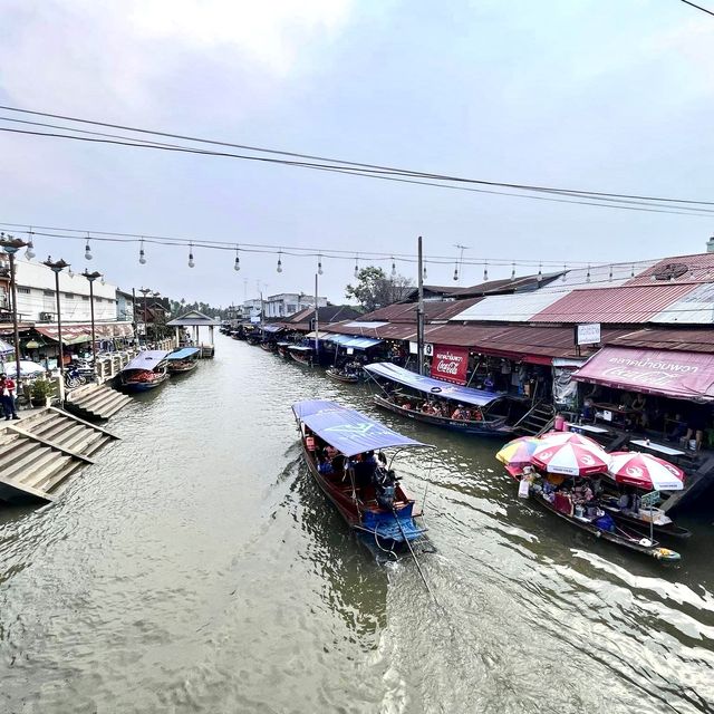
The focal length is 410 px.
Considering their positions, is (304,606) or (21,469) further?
(21,469)

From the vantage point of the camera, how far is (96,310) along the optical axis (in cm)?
4228

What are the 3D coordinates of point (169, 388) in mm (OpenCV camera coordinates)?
(-13973, 2363, 30641)

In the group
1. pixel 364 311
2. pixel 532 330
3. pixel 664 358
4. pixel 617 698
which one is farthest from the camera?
pixel 364 311

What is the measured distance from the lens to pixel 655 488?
8.64 metres

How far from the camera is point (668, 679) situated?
6230 mm

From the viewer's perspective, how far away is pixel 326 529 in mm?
10609

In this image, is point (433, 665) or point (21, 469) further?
point (21, 469)

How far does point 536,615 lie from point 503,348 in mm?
12404

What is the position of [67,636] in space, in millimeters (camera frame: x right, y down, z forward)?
(-4966, 4793, 7070)

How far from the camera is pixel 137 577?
8656 millimetres

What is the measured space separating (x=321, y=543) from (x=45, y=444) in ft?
34.6

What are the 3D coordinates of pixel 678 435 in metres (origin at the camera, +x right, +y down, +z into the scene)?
(9.86, 2.41, 12.63)

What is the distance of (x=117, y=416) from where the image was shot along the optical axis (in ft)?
71.1

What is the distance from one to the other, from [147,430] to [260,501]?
10.1 metres

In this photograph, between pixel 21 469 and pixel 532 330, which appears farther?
pixel 532 330

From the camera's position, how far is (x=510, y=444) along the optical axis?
11938mm

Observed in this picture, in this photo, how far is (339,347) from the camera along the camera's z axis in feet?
125

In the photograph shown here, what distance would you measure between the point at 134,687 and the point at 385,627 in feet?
13.1

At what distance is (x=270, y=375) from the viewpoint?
1439 inches

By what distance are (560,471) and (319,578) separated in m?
5.97

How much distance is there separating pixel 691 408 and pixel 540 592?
8.37m

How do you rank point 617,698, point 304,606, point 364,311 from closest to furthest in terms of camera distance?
point 617,698 < point 304,606 < point 364,311
